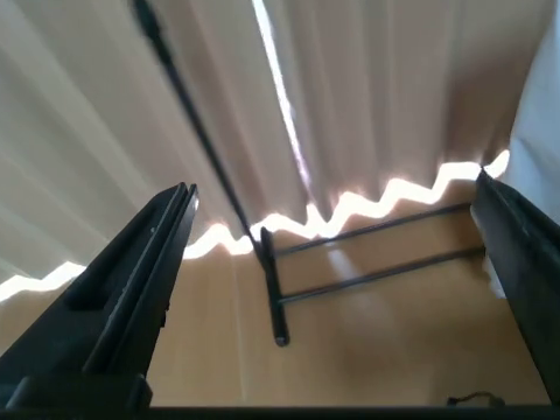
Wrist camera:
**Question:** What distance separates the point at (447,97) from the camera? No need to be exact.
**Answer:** about 96 centimetres

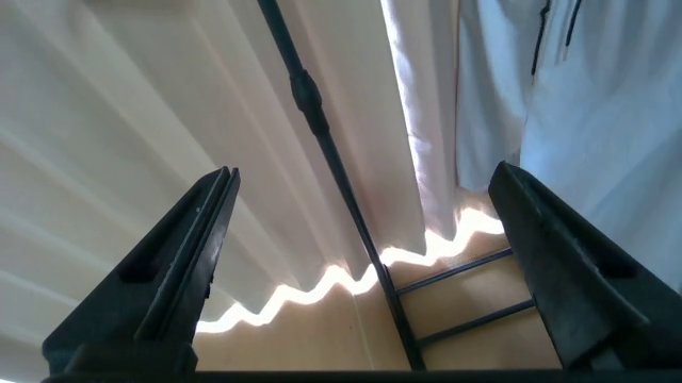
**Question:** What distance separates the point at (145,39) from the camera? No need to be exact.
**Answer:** about 51 centimetres

